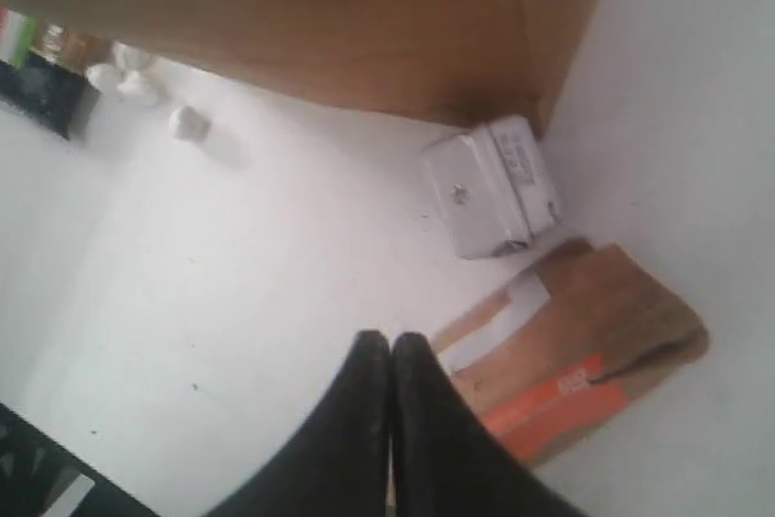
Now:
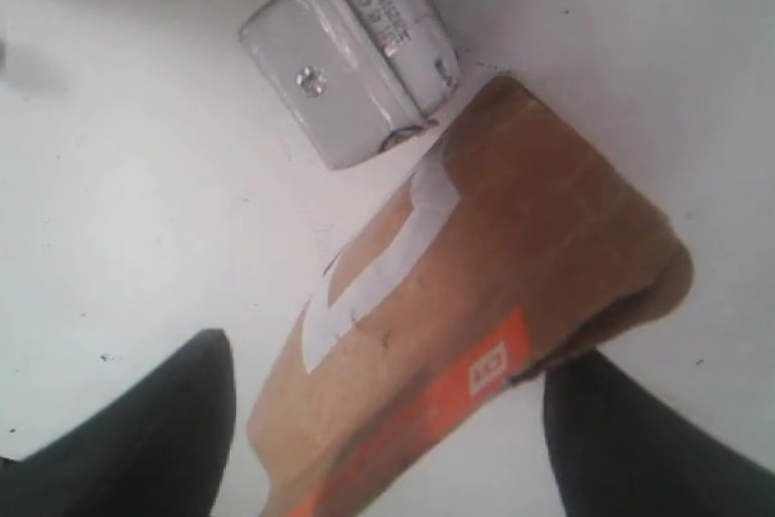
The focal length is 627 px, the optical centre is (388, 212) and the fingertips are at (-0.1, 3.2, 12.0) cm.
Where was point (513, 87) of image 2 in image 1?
[587, 245]
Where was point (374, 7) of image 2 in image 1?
[514, 157]
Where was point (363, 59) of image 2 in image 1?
[499, 188]
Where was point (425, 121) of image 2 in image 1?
[531, 242]
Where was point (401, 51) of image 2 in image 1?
[526, 190]
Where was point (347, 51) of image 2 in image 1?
[490, 181]
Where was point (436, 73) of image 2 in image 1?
[547, 210]
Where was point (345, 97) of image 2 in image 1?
[481, 210]
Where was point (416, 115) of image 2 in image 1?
[527, 235]
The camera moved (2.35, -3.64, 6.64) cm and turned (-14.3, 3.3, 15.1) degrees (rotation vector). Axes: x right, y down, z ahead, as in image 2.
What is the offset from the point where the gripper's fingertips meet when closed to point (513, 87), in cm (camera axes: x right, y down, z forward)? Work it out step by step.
Match in image 1: (587, 245)
Lens distortion: small
Without the rotation = (587, 245) rotated by (14.3, -3.3, -15.1) degrees = (534, 40)
Parallax in y = 40 - 87 = -47 px
Pixels from centre = 40 - 212 = -172 px
Depth = (focal length * move down - pixels from centre * move ahead) / parallax = (627 * (-3.64) - (-172) * 6.64) / (-47) = (-2282.28 - (-1142.08)) / (-47) = -1140.2 / (-47) = 24.3 cm
Right of the camera = (x - centre x) * depth / focal length = (513 - 388) * 24.3 / 627 = 4.8 cm
Down from the camera = (y - centre y) * depth / focal length = (87 - 212) * 24.3 / 627 = -4.8 cm
Offset = (right, down, depth) - fingertips = (4.8, -4.8, 24.3) - (-0.1, 3.2, 12.0) = (4.9, -8.0, 12.3) cm
Would the fingertips close on that exact spot? no
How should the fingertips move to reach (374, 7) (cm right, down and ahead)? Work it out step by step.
Match in image 1: (514, 157)
Lens distortion: small
Without the rotation = (514, 157) rotated by (14.3, -3.3, -15.1) degrees = (443, -33)
Parallax in x = 443 - 374 = 69 px
Pixels from centre = 443 - 388 = 55 px
Depth = (focal length * move right - pixels from centre * move ahead) / parallax = (627 * 2.35 - 55 * 6.64) / 69 = (1473.45 - 365.2) / 69 = 1108.25 / 69 = 16.1 cm
Right of the camera = (x - centre x) * depth / focal length = (374 - 388) * 16.1 / 627 = -0.4 cm
Down from the camera = (y - centre y) * depth / focal length = (7 - 212) * 16.1 / 627 = -5.3 cm
Offset = (right, down, depth) - fingertips = (-0.4, -5.3, 16.1) - (-0.1, 3.2, 12.0) = (-0.3, -8.5, 4.1) cm
Would the fingertips close on that exact spot? no
